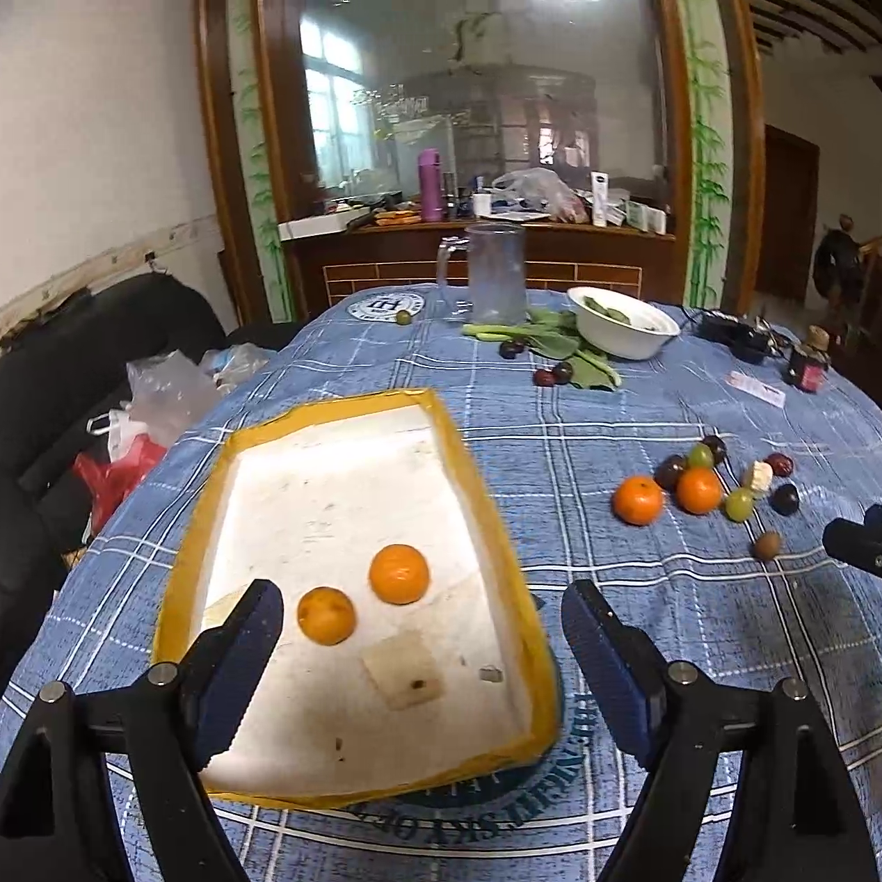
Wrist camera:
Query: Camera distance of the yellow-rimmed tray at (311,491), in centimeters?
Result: About 33.0cm.
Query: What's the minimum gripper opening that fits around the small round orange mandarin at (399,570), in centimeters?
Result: About 3.4cm.
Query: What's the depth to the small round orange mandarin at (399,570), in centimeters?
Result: About 23.2cm.
